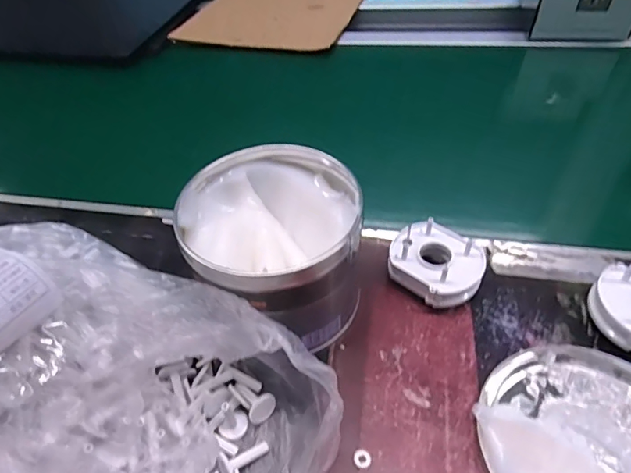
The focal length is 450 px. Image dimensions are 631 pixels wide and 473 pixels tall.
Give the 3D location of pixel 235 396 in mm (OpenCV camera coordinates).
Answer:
(-55, 109, 304)

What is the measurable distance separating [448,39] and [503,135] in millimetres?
195

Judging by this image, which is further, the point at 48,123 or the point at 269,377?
the point at 48,123

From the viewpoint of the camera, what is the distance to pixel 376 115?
0.80 meters

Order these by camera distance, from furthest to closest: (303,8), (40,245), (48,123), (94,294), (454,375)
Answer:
(303,8) > (48,123) > (454,375) > (40,245) > (94,294)

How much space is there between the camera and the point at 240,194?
0.35 metres

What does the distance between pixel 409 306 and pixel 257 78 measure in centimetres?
51.9

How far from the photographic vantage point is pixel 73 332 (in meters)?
0.26

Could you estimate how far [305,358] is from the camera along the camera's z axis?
0.27 meters

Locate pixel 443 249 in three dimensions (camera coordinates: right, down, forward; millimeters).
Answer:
(100, 10, 368)

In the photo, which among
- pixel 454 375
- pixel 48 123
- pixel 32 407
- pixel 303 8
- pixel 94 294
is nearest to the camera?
pixel 32 407

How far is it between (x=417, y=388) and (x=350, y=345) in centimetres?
5.4

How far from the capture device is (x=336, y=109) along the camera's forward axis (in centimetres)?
78.4

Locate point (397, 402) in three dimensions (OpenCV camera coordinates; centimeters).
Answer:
(5.5, 11.2, 31.2)

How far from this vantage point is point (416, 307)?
365 millimetres

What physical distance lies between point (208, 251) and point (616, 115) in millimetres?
776

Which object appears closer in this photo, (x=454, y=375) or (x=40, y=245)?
(x=40, y=245)

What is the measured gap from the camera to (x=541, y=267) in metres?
0.39

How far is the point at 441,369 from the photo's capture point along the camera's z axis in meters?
0.33

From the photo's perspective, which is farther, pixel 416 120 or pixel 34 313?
pixel 416 120

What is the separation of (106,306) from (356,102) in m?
0.62

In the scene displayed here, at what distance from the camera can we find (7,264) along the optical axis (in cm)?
23.7
